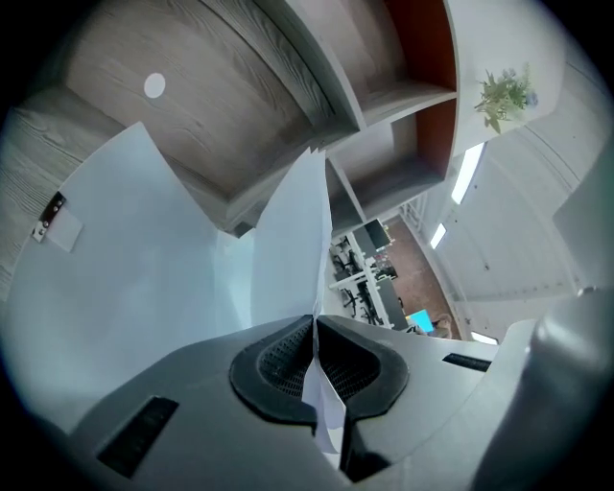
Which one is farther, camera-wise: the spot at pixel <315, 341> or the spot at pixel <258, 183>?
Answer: The spot at pixel <258, 183>
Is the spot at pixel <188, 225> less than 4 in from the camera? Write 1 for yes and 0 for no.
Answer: 0
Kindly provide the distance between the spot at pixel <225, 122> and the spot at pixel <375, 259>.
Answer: 101.4 in
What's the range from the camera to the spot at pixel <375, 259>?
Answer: 94.0 in
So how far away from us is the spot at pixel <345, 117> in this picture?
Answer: 8.3 in
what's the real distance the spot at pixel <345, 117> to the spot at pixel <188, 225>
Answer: 13.2 in
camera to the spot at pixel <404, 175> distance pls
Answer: 15.1 in
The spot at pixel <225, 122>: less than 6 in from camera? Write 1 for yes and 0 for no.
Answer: 0
